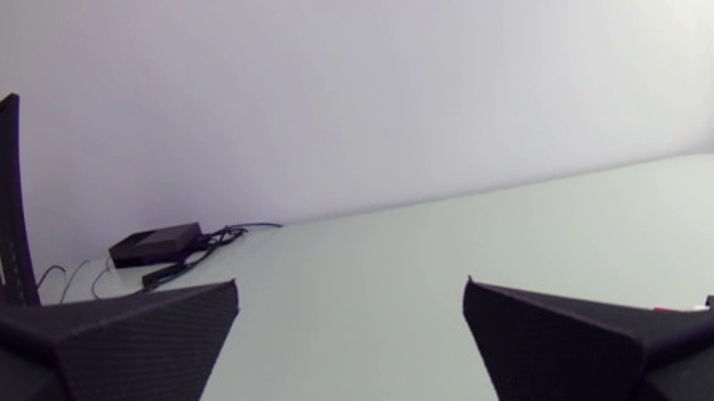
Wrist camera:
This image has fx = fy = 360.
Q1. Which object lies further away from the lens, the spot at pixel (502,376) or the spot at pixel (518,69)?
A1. the spot at pixel (518,69)

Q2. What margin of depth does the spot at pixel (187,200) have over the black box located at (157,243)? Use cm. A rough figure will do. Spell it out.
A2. thirteen centimetres

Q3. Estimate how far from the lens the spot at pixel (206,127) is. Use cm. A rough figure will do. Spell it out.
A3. eighty centimetres

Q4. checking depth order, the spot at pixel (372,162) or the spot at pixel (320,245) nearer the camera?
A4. the spot at pixel (320,245)

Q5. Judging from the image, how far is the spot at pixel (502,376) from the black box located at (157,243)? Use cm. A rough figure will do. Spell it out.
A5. eighty-two centimetres

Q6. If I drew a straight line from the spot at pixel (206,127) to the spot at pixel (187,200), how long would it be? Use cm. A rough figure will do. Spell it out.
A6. twenty centimetres

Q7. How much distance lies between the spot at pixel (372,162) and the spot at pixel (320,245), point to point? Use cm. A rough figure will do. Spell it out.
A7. twenty-two centimetres

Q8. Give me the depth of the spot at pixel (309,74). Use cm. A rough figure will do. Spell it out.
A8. seventy-four centimetres

